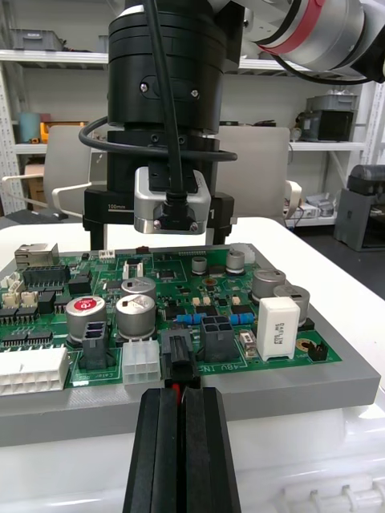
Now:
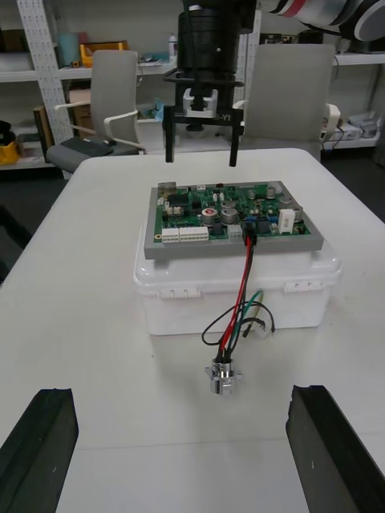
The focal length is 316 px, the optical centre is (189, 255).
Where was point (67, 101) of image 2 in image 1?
[22, 175]
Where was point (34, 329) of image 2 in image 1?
out of view
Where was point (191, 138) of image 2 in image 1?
hidden
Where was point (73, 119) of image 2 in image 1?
[28, 193]
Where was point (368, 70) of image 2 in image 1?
[319, 156]
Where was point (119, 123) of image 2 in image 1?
[68, 195]
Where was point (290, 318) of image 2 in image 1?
out of view
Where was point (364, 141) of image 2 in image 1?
[323, 219]
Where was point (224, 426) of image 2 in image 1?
out of view
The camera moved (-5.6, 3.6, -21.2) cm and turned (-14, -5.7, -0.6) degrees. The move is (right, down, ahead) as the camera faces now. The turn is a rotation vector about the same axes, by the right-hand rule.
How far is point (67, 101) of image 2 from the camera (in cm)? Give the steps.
Same point in image 1: (22, 175)
Lens distortion: small
With the camera's turn undone = (22, 175) rotated by (14, 5.7, 0.6) degrees = (48, 90)
Disparity in x = 48 − 67 = -19 px
Pixels from centre = 48 − 189 = -141 px
Depth = (focal length × move right − pixels from centre × move ahead) / disparity = (316 × (-5.6) − (-141) × (-21.2)) / (-19) = (-1769.6 − 2989.2) / (-19) = -4758.8 / (-19) = 250.5 cm
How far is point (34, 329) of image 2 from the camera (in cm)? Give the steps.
Same point in image 1: out of view, so can't triangulate
Depth by eye ≈ 45.1 cm
